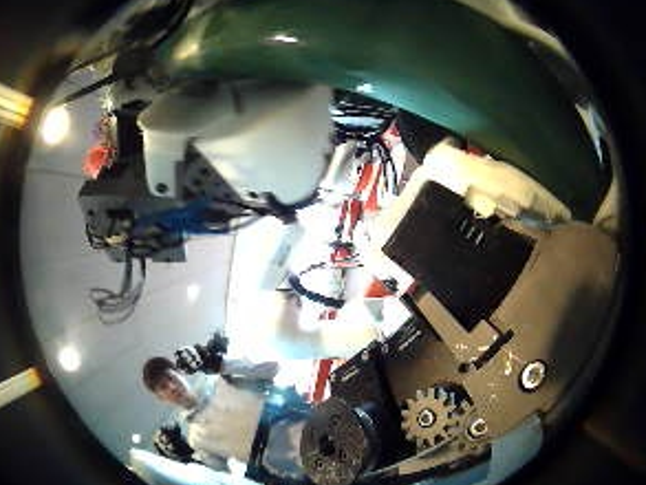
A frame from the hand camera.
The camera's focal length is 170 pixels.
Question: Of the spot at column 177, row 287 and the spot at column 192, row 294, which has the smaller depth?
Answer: the spot at column 177, row 287

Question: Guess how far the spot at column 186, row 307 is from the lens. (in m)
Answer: approx. 1.87 m

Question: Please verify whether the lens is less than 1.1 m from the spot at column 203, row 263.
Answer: no

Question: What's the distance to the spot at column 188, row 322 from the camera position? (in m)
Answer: approx. 1.93 m

